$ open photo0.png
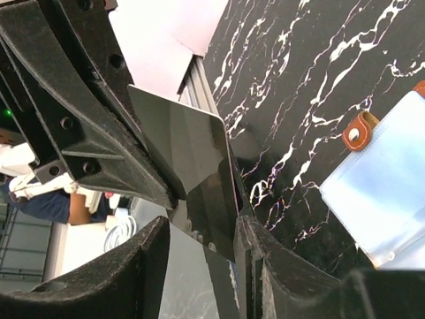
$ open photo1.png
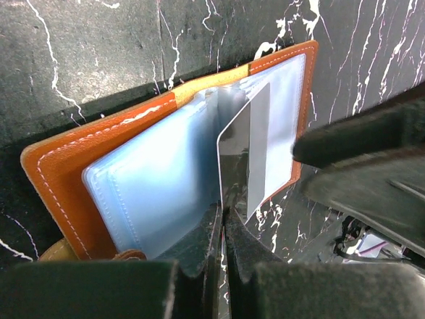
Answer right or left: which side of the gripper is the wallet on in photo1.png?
left
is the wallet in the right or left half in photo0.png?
right
